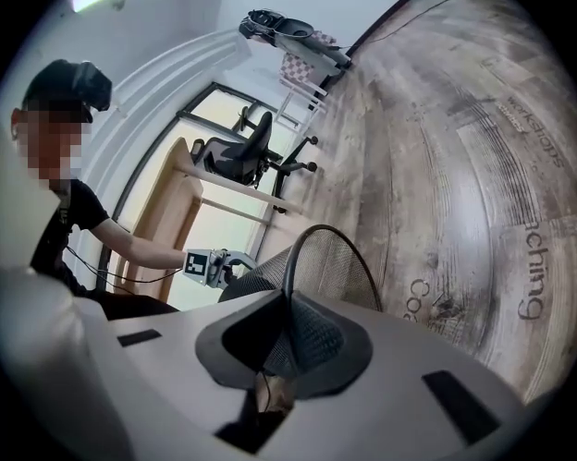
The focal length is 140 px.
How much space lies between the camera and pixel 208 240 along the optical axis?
4.674 feet

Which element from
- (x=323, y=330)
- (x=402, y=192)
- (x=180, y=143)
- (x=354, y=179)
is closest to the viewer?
(x=323, y=330)

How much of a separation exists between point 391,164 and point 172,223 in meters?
1.131

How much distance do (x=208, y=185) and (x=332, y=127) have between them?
139.9 cm

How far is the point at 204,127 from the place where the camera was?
151.1cm

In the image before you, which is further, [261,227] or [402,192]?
[261,227]

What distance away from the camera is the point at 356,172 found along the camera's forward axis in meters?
0.453

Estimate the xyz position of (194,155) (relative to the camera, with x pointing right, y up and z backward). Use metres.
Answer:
(-0.970, 0.767, -1.179)

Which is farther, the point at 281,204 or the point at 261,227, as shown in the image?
the point at 261,227

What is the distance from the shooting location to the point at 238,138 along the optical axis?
162.7cm

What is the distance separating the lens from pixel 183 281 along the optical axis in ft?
4.183

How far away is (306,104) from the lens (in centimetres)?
188.1

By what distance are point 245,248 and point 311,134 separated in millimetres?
1442

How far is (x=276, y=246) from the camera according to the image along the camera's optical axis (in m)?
0.950

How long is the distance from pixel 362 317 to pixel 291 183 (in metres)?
1.239

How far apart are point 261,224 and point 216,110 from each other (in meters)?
1.930

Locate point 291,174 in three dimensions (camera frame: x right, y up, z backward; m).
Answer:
(0.032, 0.572, -1.355)

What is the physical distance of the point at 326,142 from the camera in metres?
0.815

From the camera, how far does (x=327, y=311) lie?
0.077 meters

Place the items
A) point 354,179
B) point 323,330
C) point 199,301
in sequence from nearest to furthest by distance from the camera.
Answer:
point 323,330 < point 354,179 < point 199,301

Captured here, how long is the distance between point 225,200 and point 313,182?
112.8 cm

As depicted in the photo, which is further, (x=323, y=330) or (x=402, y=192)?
(x=402, y=192)

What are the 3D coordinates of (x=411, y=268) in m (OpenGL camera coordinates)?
(0.228, -0.072, -0.205)
